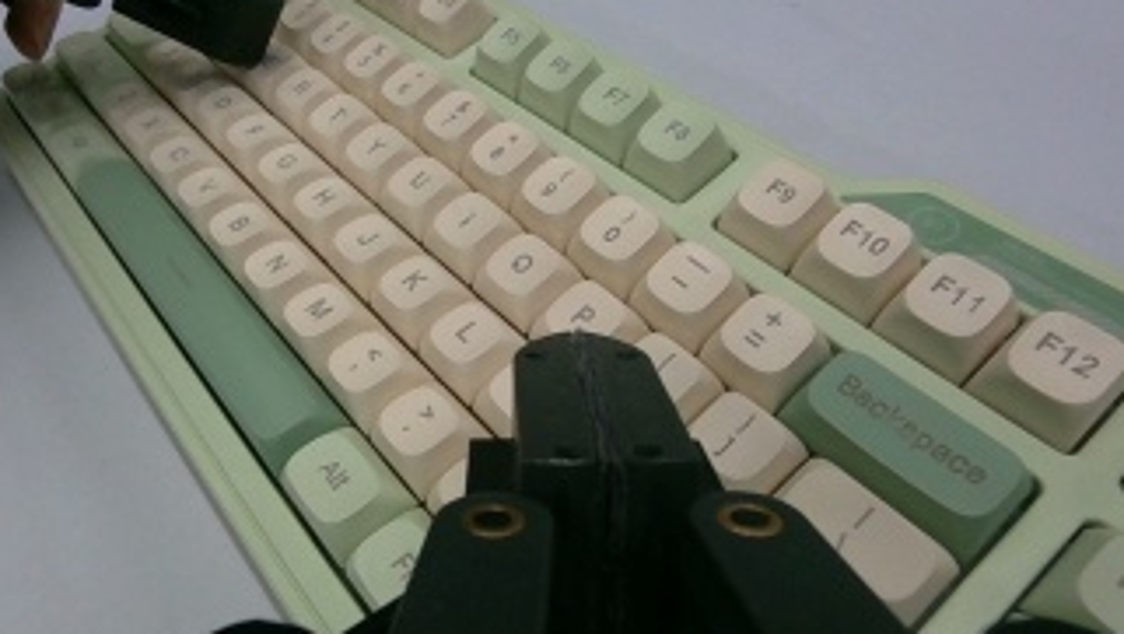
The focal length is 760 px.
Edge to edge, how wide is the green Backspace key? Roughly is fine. Width-wise, the green Backspace key comes in at 2 centimeters.
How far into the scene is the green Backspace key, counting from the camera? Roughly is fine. From the viewpoint of this photo, the green Backspace key is 12 centimeters away.
